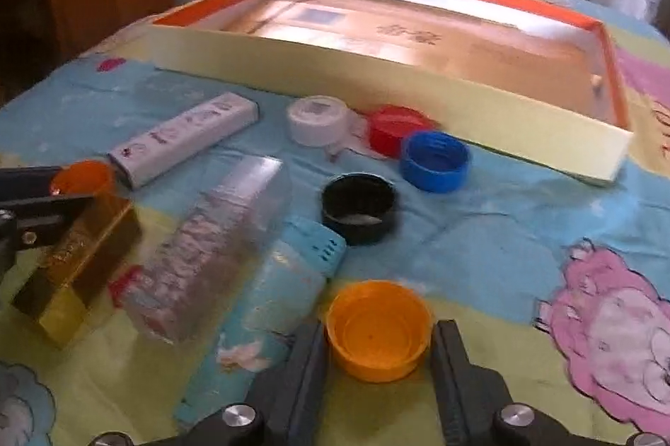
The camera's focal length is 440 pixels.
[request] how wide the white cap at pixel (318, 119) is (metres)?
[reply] 0.03 metres wide.
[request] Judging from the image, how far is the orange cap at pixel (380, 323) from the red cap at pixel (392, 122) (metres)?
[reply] Looks like 0.11 metres.
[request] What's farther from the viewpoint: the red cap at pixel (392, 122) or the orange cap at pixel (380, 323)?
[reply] The red cap, I'd say.
